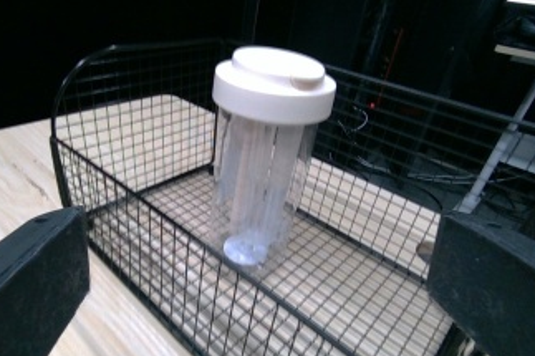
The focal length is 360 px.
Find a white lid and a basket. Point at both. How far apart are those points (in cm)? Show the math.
White lid: pixel (274, 88), depth: about 22.4 cm
Basket: pixel (347, 320), depth: about 29.4 cm
Offset across the image: about 18.4 cm
Depth offset = 29.4 - 22.4 = 7.0 cm
Distance = sqrt(offset across the image^2 + depth offset^2) = sqrt(18.4^2 + 7.0^2) = 19.7 cm
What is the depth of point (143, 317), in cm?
28.2
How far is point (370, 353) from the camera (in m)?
0.269
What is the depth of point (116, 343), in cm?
26.1
